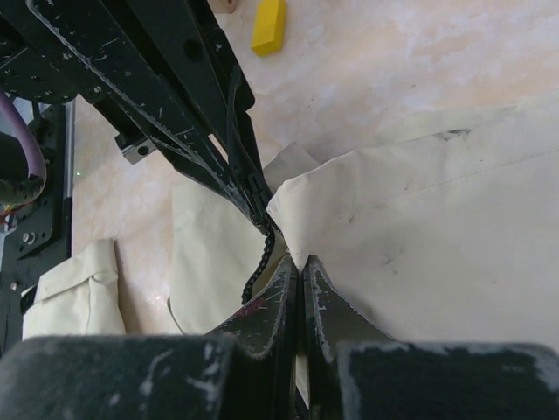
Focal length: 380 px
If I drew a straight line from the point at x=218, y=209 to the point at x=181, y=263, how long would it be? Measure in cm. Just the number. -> 4.8
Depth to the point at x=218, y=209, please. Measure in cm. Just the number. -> 29.1
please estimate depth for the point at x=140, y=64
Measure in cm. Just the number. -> 15.3
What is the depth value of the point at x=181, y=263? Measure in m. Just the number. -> 0.282
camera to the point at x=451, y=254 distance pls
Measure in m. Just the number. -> 0.190
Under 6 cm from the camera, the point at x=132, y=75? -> no
